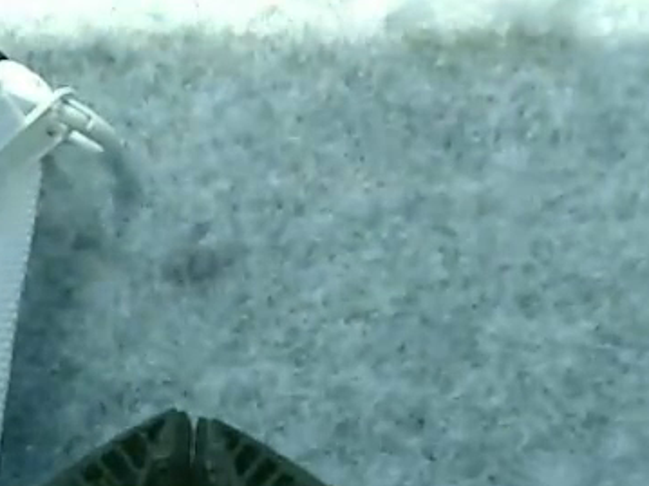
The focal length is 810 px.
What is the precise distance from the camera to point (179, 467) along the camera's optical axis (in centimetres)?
11.8

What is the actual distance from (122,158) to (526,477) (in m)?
0.090

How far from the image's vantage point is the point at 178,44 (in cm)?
15.2

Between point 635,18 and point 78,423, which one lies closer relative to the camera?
point 78,423

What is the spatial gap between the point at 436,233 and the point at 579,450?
44mm

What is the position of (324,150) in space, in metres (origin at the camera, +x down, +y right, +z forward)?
(-0.017, 0.000, 0.149)

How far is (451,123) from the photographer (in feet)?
0.502

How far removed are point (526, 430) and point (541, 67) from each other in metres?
0.066

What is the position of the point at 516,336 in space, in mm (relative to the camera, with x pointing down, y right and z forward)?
(16, 33, 144)

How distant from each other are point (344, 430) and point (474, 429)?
22 mm

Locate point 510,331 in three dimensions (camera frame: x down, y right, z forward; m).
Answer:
(0.015, 0.032, 0.144)

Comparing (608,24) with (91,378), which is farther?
(608,24)

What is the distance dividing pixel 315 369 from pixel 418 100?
0.175 ft

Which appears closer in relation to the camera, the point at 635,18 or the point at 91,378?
the point at 91,378

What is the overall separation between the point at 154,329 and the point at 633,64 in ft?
0.329

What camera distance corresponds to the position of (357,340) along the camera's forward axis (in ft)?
0.465

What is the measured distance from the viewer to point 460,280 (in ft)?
0.478

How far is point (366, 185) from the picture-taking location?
14.8cm

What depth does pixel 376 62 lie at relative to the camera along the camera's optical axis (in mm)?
155

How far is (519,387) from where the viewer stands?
5.59 inches

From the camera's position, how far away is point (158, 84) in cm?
15.0
